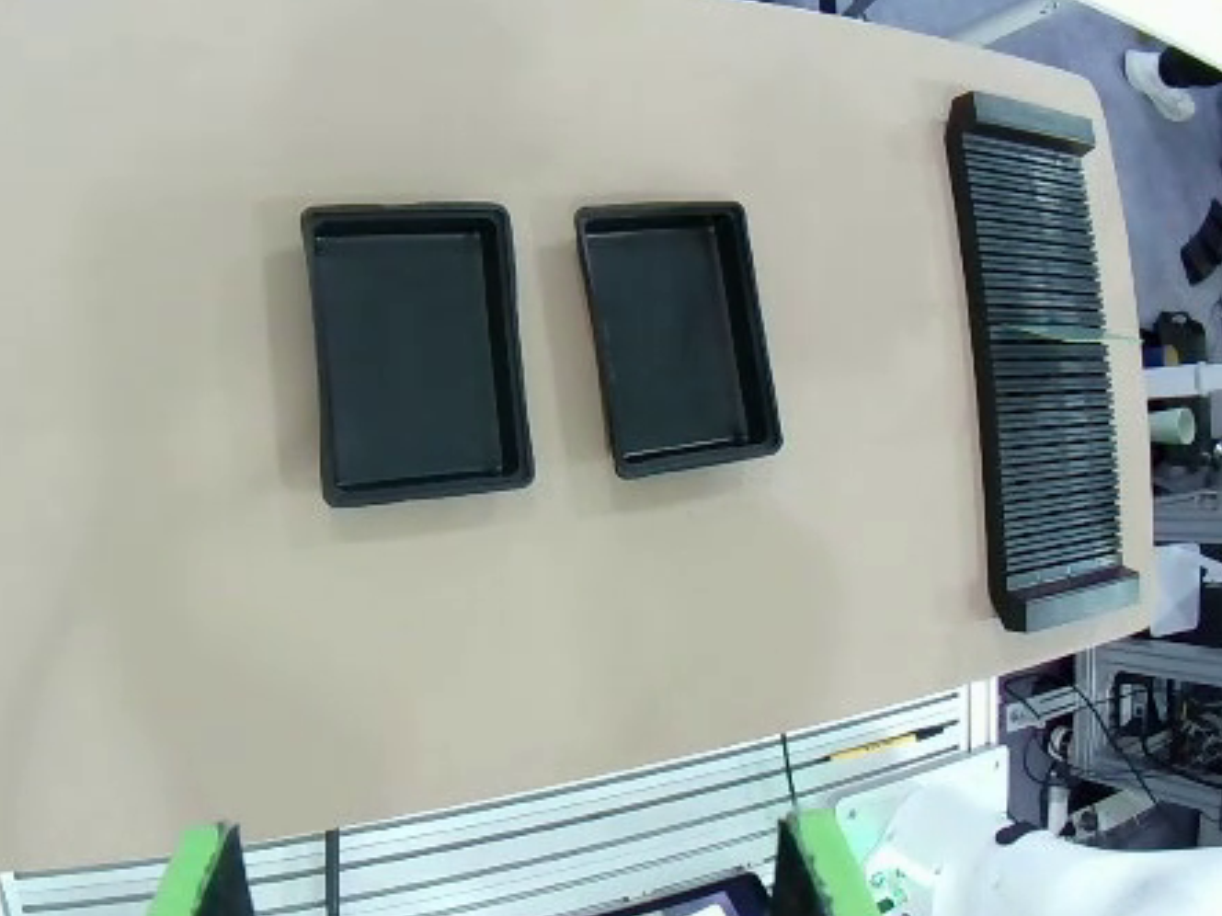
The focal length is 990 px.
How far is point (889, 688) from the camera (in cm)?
79.1
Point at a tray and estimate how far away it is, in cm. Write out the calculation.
Pixel: (415, 285)
Edges: (407, 209), (429, 498)
Size in the image = sqrt((429 - 407)**2 + (498 - 209)**2) = 290 px
Real size ~ 19.0 cm
Distance = focal length * real size / size in the image = 990 * 19.0 / 290 = 64.9 cm
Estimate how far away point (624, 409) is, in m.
0.70
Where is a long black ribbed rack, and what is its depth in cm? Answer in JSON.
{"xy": [1016, 155], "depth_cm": 79.5}
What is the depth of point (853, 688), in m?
0.78
